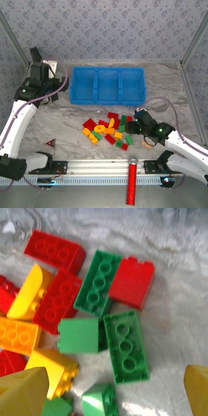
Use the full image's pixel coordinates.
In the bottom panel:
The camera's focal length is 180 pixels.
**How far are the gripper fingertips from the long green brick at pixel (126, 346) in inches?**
2.9 inches

